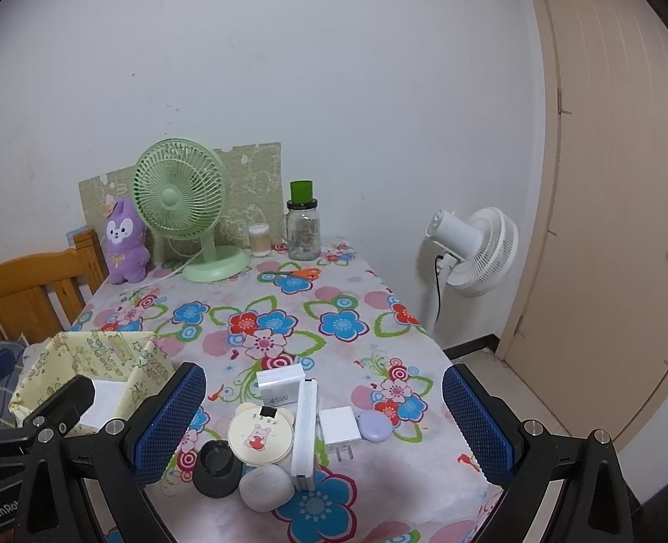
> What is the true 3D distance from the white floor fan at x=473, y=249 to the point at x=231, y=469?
30.6 in
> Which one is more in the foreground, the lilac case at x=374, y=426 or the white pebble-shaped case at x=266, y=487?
The white pebble-shaped case
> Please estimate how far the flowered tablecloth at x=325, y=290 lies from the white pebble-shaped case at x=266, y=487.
15.5 in
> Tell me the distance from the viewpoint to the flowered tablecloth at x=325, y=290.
22.1 in
